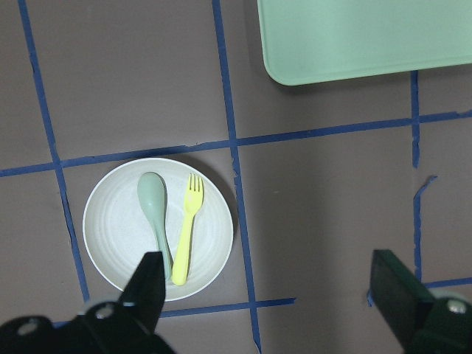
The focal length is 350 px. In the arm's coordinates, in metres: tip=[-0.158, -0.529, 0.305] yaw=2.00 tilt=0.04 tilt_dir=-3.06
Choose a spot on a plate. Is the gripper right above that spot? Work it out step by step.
Plate: pixel (110, 235)
Spot straight below the gripper: (253, 165)
Gap right in the picture ≈ -0.196 m
Gap up in the picture ≈ -0.093 m
Picture right, in the arm's axes = (cos(yaw), sin(yaw)) = (cos(2.00), sin(2.00)) = (-0.416, 0.909)
Picture up, in the arm's axes = (-sin(yaw), cos(yaw)) = (-0.909, -0.416)
Move = gap right * picture right + gap up * picture up = -0.196 * (-0.416, 0.909) + (-0.093) * (-0.909, -0.416) = (0.166, -0.139) m
New position = tip + move = (-0.158, -0.529) + (0.166, -0.139) = (0.008, -0.668) m
Distance to move = sqrt(0.166^2 + (-0.139)^2) = 0.217 m
Lined up (within 0.02 m)? 0.217 >= 0.02, so no
